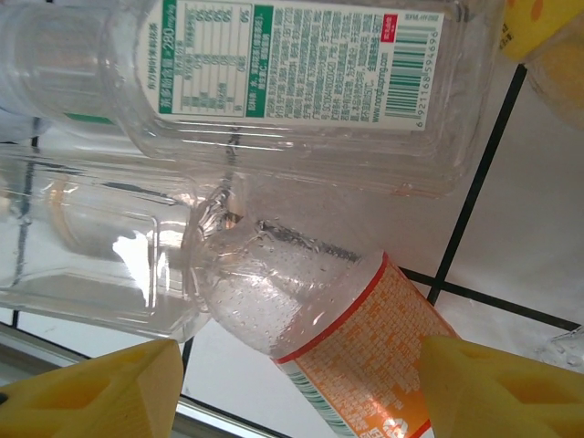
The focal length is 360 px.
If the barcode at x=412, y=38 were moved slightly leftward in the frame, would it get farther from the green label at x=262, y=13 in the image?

no

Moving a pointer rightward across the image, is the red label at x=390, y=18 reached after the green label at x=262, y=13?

yes

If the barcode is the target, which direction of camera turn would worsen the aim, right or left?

left

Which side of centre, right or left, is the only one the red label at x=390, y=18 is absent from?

left

